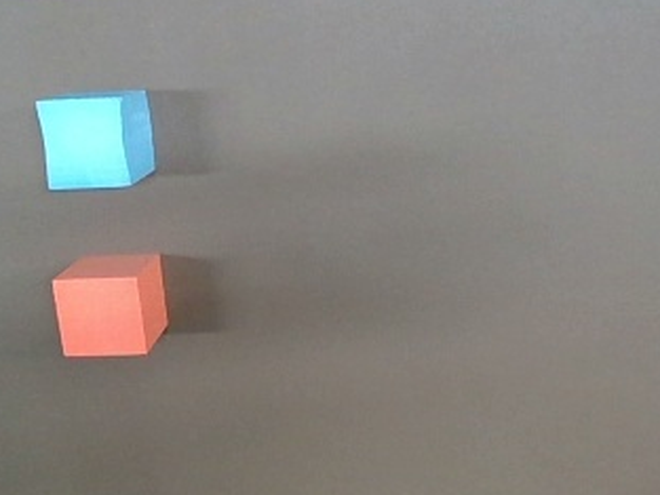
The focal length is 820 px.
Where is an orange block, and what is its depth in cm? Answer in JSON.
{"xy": [106, 295], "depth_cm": 58.4}
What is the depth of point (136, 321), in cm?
58.9
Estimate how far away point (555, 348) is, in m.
0.660
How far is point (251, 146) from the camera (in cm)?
61.3
